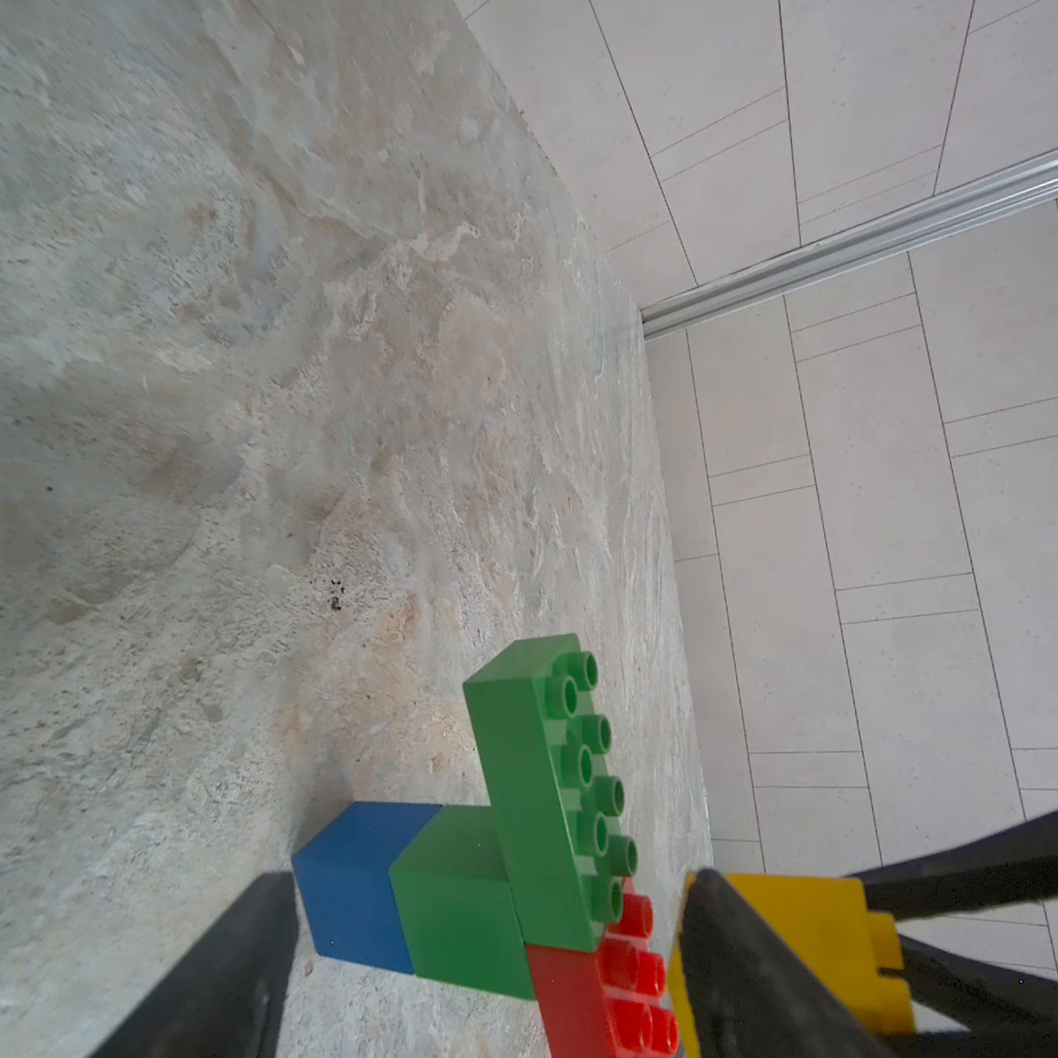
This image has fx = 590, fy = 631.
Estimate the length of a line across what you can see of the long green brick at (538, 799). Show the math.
Physical size ≈ 3.1 cm
Edges: (493, 810), (619, 781)
Size in pixels = √((619 - 493)² + (810 - 781)²) = 129 px
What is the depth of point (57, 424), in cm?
13.8
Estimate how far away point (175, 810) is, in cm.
14.8
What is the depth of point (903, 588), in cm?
65.7
